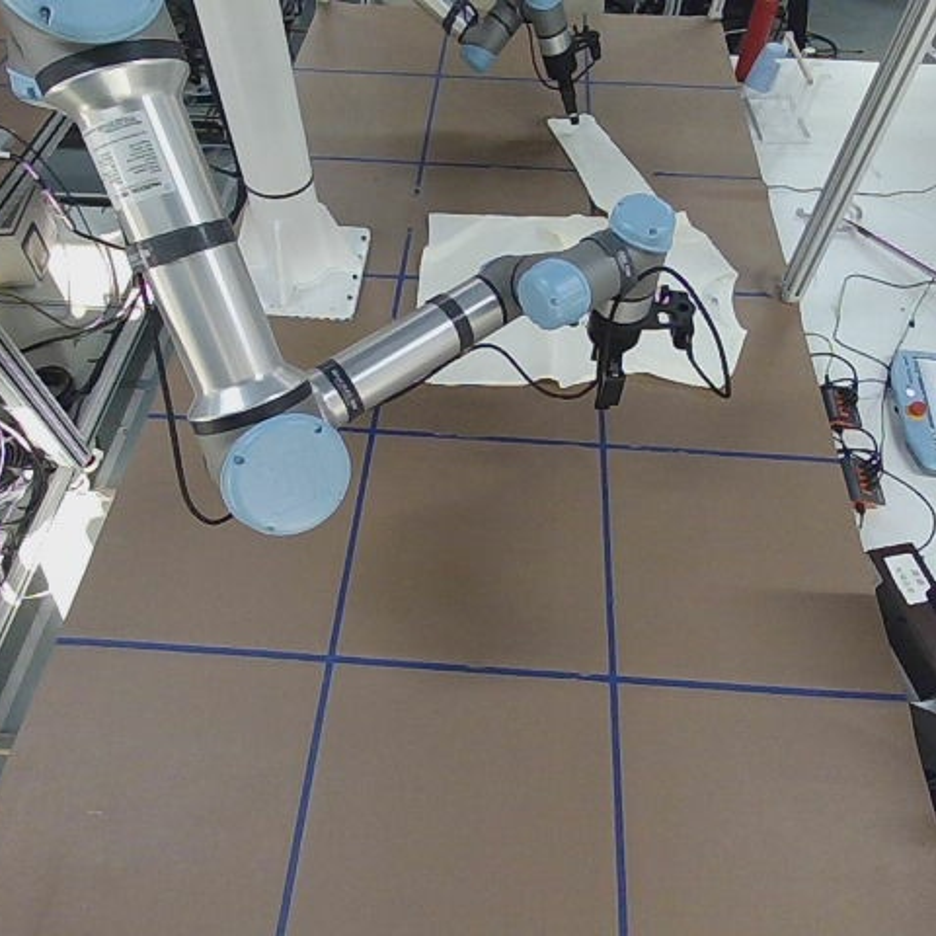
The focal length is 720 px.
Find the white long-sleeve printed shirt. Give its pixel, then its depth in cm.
(455, 252), 151.2 cm
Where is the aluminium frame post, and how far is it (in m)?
(919, 32), 1.012 m
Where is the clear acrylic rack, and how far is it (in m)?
(777, 94), 1.953 m
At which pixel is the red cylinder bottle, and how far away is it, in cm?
(757, 32), 200.4 cm
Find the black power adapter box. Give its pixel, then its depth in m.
(927, 642), 1.076 m
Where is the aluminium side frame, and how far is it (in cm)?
(0, 383), 174.6 cm
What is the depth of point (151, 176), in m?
0.573
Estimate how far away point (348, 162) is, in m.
1.708
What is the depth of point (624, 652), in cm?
102.8
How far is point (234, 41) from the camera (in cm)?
105.4
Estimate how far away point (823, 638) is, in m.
1.038
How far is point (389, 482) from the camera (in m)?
1.191
